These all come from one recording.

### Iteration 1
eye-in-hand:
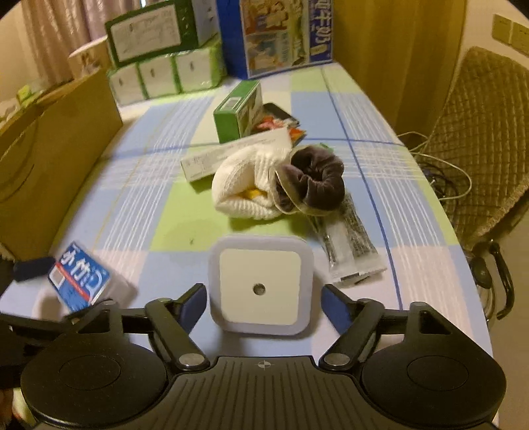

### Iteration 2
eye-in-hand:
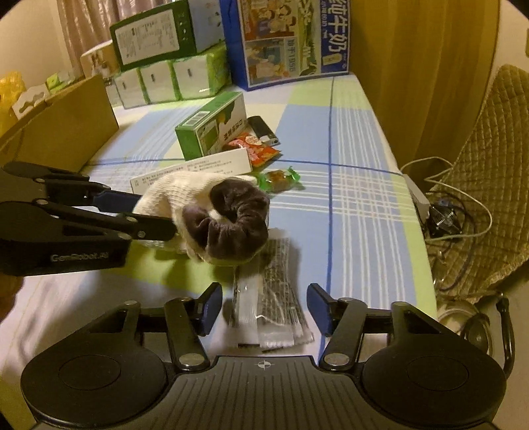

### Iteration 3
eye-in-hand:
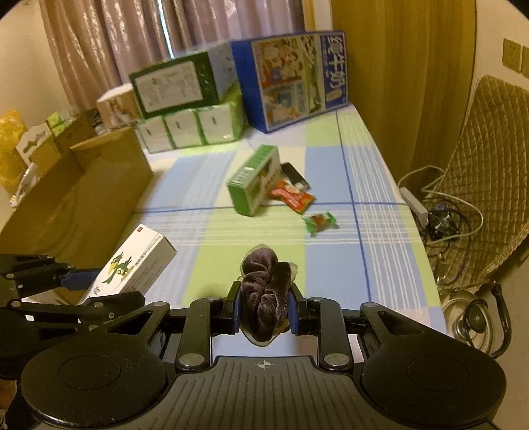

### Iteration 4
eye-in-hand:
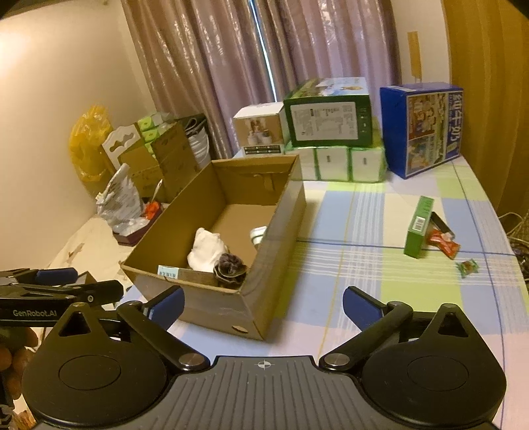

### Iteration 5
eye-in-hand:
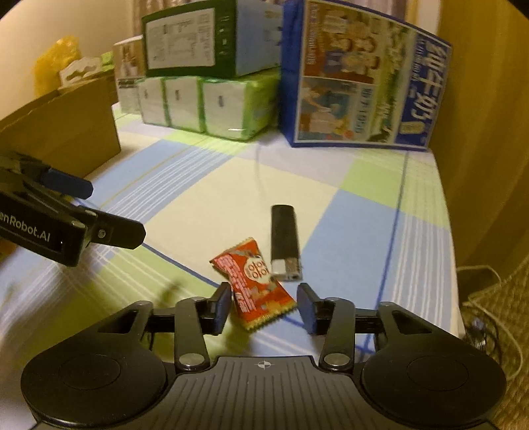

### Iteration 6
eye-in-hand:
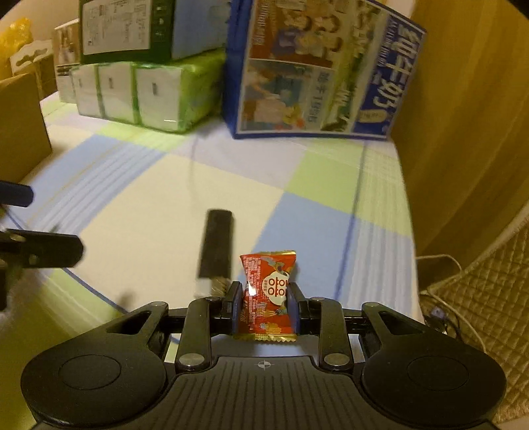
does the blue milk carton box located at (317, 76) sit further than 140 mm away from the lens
Yep.
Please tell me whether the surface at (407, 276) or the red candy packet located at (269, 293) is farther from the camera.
The surface at (407, 276).
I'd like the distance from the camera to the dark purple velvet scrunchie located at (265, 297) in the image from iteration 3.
125 mm.
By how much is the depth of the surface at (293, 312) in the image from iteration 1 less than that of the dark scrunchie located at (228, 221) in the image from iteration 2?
29 mm.
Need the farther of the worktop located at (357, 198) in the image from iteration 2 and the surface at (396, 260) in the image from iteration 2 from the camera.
The worktop located at (357, 198) in the image from iteration 2.
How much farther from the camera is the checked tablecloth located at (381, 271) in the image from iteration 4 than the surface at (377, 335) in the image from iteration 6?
322 mm.
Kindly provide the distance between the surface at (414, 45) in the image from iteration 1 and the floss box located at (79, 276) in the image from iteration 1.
938 mm.
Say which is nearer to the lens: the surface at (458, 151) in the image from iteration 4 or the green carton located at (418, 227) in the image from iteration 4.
The green carton located at (418, 227) in the image from iteration 4.
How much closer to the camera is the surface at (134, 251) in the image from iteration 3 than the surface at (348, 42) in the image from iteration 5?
55 mm.
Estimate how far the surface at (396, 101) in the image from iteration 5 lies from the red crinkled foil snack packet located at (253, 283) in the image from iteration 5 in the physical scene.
351 mm.
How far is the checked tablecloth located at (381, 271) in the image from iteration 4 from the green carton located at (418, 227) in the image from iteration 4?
102 mm.
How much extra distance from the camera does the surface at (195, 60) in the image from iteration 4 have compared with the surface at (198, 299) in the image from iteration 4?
1064 mm.
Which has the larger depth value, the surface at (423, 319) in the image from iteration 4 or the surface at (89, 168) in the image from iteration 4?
The surface at (89, 168) in the image from iteration 4.
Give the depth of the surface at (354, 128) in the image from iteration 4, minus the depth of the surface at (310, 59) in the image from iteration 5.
248 mm.
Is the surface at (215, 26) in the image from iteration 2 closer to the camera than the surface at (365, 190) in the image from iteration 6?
Nope.
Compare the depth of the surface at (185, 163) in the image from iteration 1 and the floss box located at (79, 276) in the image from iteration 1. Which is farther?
The surface at (185, 163) in the image from iteration 1.
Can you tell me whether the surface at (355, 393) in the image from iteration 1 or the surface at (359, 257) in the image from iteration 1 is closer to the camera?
The surface at (355, 393) in the image from iteration 1.
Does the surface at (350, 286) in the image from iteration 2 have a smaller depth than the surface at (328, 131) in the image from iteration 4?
Yep.
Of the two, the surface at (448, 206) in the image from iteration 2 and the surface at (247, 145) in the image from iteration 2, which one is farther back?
The surface at (448, 206) in the image from iteration 2.
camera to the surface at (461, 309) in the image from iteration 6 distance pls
464 mm.
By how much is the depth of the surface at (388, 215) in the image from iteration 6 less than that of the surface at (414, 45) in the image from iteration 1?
249 mm.
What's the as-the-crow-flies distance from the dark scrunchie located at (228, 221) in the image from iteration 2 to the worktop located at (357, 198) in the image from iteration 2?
145 mm.
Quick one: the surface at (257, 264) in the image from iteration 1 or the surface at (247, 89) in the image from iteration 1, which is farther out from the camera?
The surface at (247, 89) in the image from iteration 1.
